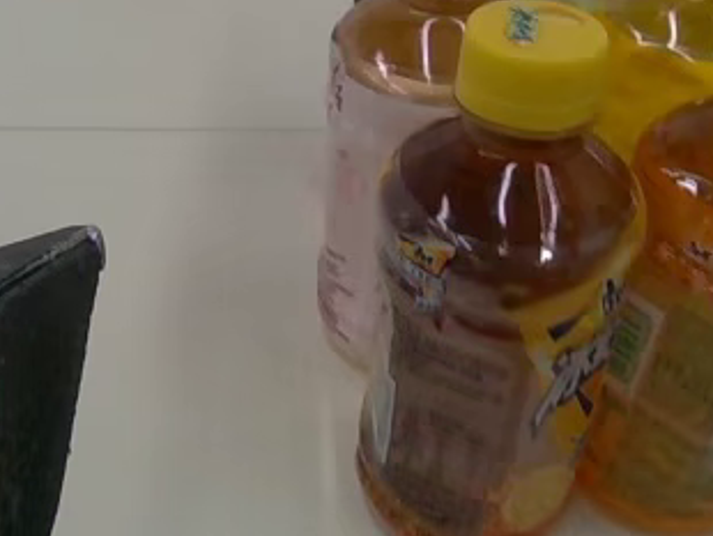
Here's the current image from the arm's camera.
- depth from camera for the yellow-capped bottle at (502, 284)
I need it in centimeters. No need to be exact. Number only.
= 20
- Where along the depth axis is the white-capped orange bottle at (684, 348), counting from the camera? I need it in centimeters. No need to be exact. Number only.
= 22
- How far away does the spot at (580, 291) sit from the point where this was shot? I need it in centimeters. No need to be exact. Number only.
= 20
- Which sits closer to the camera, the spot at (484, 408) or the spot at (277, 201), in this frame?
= spot at (484, 408)
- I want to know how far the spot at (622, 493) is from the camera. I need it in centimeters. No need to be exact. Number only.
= 27
